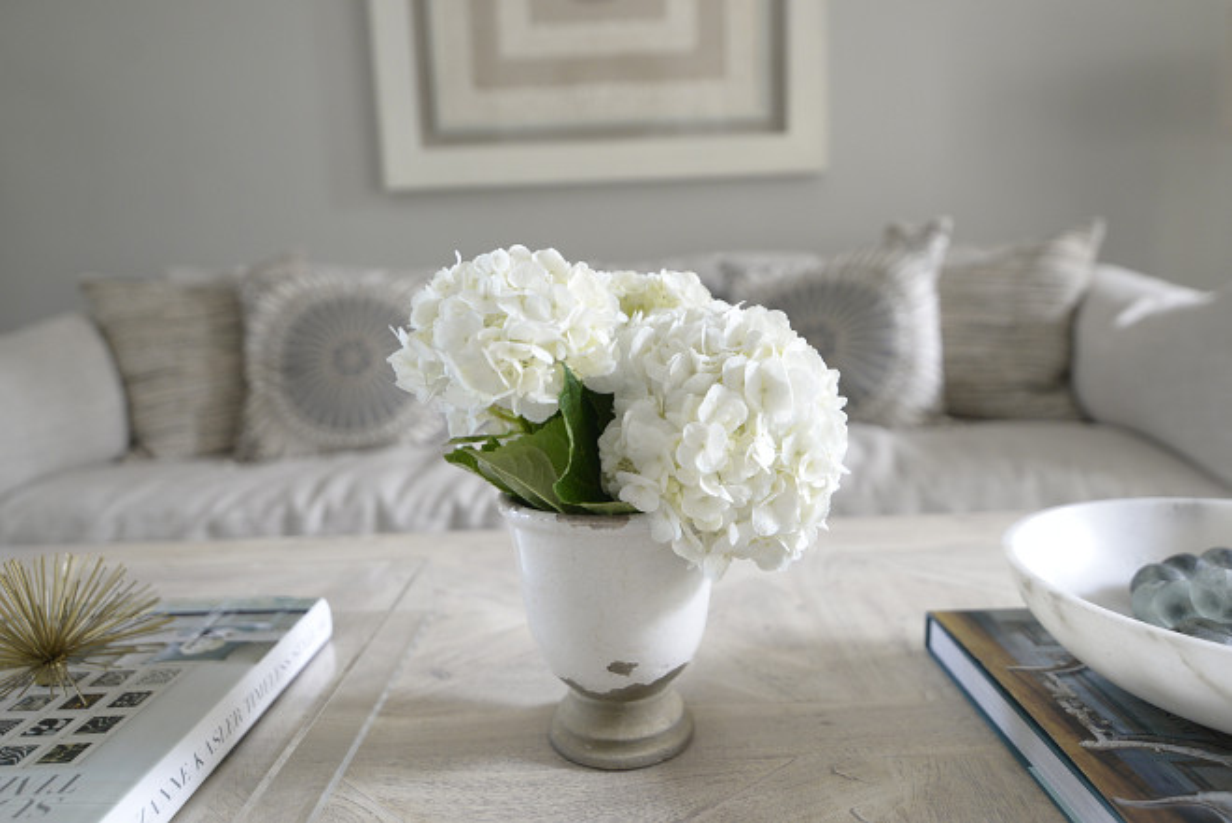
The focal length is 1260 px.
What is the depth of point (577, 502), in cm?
97.6
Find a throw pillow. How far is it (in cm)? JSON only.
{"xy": [867, 320], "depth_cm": 198.9}
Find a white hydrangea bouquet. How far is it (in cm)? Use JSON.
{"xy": [630, 400], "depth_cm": 96.4}
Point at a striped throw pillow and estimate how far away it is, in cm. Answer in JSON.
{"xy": [1014, 325], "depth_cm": 205.2}
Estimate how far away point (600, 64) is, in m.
2.480
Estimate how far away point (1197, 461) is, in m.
1.740
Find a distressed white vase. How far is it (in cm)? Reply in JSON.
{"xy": [611, 631], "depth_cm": 100.2}
